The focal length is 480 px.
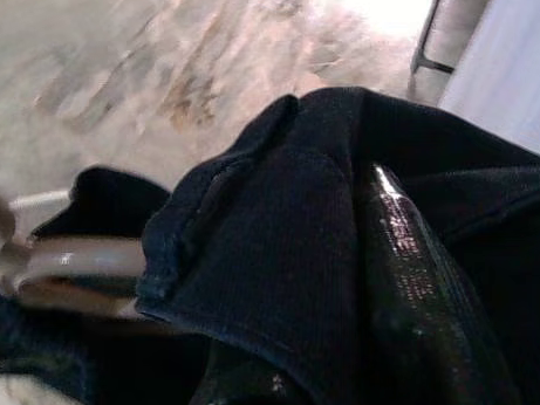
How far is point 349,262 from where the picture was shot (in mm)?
64

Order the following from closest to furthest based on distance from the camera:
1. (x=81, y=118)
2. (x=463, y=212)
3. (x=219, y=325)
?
(x=219, y=325), (x=463, y=212), (x=81, y=118)

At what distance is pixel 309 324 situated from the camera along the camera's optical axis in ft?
0.187

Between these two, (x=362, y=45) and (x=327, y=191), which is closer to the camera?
(x=327, y=191)

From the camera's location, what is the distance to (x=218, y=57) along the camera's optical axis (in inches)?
49.04

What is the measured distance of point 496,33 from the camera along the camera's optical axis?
685 mm

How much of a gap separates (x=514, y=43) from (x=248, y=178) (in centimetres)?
72.0

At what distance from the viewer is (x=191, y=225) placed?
68 mm

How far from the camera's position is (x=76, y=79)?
4.021ft

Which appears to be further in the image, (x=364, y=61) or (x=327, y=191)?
(x=364, y=61)

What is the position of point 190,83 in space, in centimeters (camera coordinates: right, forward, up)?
(-20.2, 119.9, 30.3)

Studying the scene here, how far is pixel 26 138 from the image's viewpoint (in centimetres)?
112.8

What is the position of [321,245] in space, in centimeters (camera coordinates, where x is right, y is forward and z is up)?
(0.7, 6.4, -0.6)

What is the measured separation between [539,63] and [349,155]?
0.671 meters

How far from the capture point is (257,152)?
8.2cm

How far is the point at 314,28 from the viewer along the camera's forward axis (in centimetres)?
129.6

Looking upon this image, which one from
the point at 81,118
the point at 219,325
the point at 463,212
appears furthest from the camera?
the point at 81,118

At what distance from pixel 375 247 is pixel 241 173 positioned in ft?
0.080

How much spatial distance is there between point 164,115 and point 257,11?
45.6cm

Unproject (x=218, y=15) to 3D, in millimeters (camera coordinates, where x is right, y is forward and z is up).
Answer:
(-149, 1341, 539)

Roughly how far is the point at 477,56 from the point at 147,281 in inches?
31.37

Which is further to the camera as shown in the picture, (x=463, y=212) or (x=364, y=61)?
(x=364, y=61)

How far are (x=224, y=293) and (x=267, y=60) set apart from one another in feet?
4.051
